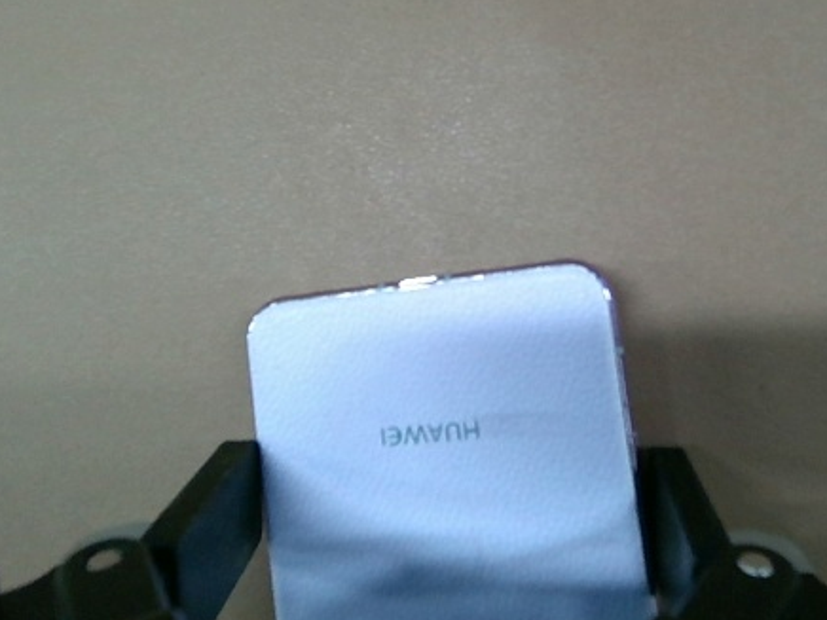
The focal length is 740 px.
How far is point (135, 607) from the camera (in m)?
0.10
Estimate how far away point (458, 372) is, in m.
0.14
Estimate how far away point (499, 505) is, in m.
0.14
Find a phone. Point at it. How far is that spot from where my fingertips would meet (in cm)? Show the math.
Where the fingertips would meet: pixel (460, 471), depth ≈ 16.4 cm
Phone: pixel (442, 423), depth ≈ 14.1 cm
Forward = object depth - fingertip depth = 14.1 - 16.4 = -2.3 cm
Right of the fingertips ≈ -0.2 cm
Down from the fingertips ≈ -1.8 cm
Total distance = √(forward² + right² + down²) = √((-2.3)² + (-0.2)² + (-1.8)²) = 2.9 cm
